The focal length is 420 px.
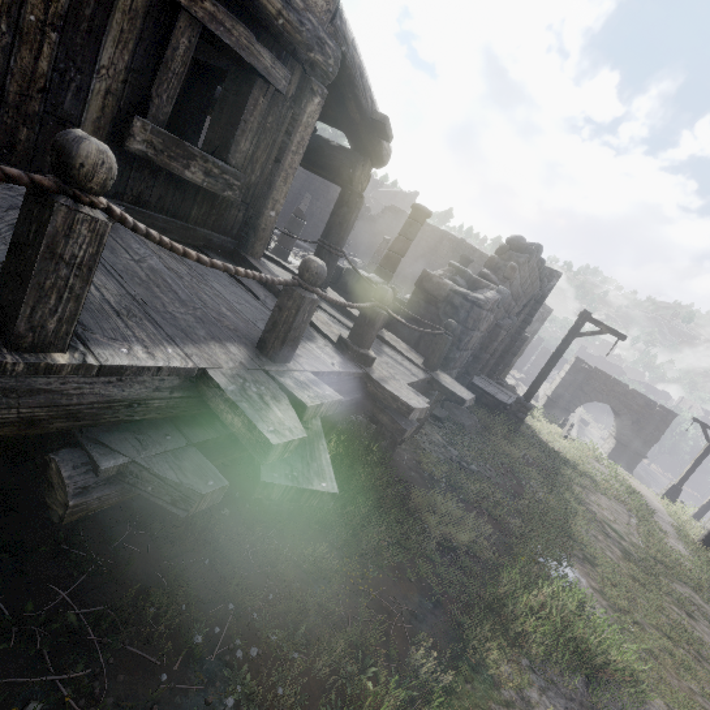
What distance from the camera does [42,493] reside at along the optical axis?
134 inches

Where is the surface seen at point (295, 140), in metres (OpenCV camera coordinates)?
(-0.70, -2.50, 4.70)

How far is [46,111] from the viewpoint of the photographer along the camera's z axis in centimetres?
293

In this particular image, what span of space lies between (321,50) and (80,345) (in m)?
4.20

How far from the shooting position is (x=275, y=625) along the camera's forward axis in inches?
140

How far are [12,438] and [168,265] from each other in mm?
1908

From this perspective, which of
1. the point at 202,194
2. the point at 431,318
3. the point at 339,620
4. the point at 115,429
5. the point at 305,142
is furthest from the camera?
the point at 431,318

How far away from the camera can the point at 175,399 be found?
2.13 meters

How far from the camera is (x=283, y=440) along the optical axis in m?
2.06

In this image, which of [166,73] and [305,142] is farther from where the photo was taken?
[305,142]

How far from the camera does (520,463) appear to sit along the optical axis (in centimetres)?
1145

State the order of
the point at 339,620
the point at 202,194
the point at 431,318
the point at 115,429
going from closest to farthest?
1. the point at 115,429
2. the point at 339,620
3. the point at 202,194
4. the point at 431,318

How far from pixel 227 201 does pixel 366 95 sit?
8.04 ft

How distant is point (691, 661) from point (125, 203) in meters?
9.29

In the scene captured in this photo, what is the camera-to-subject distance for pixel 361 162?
632 cm

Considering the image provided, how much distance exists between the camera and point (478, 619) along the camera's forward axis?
16.3 ft

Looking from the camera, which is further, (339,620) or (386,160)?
(386,160)

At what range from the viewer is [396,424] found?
4058mm

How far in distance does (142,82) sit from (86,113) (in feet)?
1.73

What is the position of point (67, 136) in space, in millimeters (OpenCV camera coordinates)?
(-972, -741, 1366)

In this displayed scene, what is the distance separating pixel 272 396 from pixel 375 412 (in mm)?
1909

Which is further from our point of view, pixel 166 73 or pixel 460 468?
pixel 460 468

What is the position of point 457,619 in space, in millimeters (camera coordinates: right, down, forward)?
(1112, 2839, 4683)
